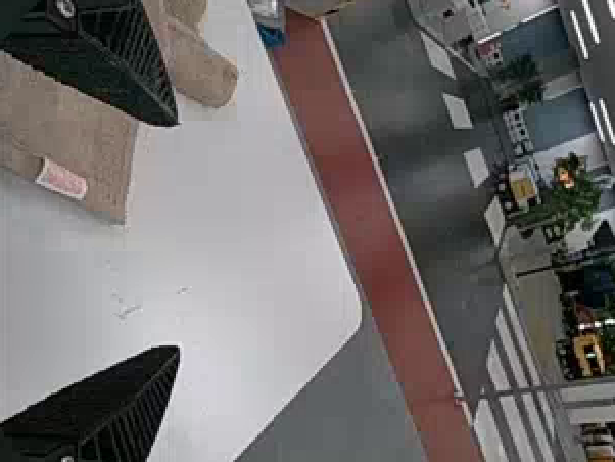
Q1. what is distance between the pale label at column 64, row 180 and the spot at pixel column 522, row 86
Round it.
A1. 15.0 metres.

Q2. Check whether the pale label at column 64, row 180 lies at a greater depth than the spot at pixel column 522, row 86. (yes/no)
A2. No.

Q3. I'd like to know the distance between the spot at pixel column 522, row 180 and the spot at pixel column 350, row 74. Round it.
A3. 6.0 metres.

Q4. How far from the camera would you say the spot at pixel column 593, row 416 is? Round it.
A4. 6.0 metres.

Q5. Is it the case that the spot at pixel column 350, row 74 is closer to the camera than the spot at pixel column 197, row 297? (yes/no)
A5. No.

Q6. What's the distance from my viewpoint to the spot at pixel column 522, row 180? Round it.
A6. 7.9 metres.

